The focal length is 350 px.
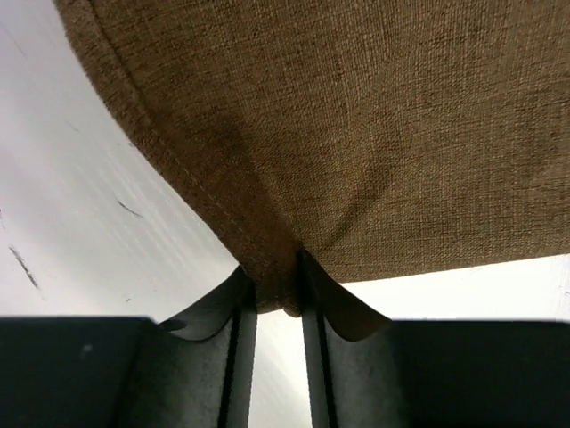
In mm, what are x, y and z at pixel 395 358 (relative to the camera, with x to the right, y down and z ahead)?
(10, 13, 32)

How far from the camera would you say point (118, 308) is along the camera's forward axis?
17.2 centimetres

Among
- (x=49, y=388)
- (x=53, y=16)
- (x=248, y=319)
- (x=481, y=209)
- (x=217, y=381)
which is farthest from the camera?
(x=481, y=209)

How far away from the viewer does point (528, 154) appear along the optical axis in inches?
4.80

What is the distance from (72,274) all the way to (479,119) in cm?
17.8

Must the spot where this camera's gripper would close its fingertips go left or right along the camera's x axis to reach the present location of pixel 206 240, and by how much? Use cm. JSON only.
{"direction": "left", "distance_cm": 3.0}

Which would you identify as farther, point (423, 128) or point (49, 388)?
point (423, 128)

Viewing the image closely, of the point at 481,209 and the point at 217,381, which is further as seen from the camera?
the point at 481,209

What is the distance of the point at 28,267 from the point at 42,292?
0.055 feet

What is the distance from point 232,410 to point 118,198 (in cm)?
10.1

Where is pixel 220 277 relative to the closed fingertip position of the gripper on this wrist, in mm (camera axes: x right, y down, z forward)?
(-26, 10, 10)

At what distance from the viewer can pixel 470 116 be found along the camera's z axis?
0.379 ft

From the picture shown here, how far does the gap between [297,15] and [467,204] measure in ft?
0.298

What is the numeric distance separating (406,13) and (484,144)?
5.3 centimetres

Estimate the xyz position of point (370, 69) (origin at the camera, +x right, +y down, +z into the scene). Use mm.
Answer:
(26, -45, 108)

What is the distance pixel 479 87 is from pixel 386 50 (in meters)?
0.033

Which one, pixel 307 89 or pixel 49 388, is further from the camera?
pixel 307 89

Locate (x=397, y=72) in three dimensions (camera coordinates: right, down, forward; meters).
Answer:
(0.035, -0.044, 0.108)

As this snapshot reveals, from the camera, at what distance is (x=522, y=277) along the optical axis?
0.520ft

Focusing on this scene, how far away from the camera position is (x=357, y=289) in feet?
0.534

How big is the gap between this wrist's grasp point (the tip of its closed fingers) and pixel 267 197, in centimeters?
3.1

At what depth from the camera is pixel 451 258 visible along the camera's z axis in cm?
14.6

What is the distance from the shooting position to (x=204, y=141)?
0.119m

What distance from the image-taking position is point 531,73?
107mm

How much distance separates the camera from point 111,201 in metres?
0.136

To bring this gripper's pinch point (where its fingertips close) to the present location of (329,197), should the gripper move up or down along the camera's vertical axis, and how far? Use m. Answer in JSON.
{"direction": "up", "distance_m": 0.025}

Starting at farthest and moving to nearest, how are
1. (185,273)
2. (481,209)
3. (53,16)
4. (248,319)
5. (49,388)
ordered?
(185,273) → (481,209) → (53,16) → (248,319) → (49,388)
